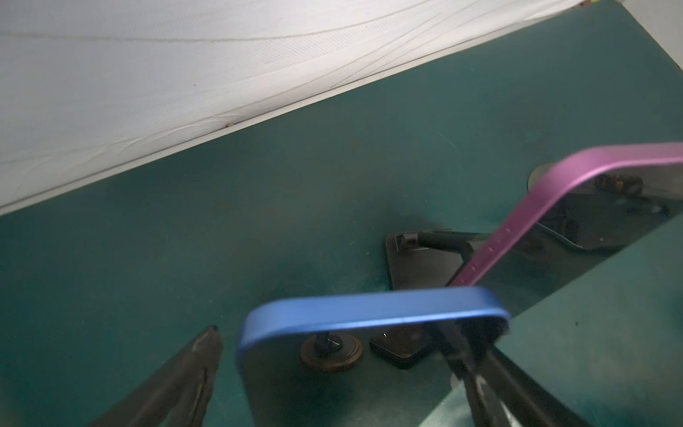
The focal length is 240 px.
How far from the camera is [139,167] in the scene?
0.230 metres

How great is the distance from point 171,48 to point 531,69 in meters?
0.423

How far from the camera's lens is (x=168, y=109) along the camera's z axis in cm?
21.3

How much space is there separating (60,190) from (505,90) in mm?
498

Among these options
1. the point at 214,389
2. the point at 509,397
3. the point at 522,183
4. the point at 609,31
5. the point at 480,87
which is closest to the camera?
the point at 509,397

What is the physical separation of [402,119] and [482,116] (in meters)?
0.105

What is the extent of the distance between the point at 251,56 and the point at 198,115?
7.7cm

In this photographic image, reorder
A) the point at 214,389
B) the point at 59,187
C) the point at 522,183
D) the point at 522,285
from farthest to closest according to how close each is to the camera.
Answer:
the point at 522,183, the point at 59,187, the point at 214,389, the point at 522,285

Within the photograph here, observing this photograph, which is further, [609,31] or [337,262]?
[609,31]

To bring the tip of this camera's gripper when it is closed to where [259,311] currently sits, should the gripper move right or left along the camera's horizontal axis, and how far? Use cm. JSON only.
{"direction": "left", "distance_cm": 1.9}

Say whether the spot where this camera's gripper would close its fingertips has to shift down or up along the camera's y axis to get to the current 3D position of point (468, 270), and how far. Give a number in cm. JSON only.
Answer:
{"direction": "up", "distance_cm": 2.5}

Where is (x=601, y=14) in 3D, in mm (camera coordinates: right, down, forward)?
(419, -287, 380)

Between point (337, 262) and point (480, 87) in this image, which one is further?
point (480, 87)

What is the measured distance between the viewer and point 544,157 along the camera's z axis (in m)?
0.290

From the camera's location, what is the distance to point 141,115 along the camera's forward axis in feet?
0.675

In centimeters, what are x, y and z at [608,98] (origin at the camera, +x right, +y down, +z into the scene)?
(37.4, -14.1, 33.0)

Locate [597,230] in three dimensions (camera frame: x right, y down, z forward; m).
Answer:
(0.096, 0.008, 0.089)

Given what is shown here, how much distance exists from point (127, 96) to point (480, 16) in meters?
0.390

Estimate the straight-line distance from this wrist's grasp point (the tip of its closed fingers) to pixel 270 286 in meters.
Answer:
0.136

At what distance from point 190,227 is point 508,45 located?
17.97 inches

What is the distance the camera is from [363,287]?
0.735ft

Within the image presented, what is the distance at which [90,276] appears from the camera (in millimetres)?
199

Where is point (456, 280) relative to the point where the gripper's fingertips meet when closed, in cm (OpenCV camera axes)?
(5.8, -1.8, 2.1)

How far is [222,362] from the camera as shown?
193 millimetres

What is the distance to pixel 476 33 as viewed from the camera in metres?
0.326

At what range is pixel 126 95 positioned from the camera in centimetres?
18.6

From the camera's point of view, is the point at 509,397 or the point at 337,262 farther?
the point at 337,262
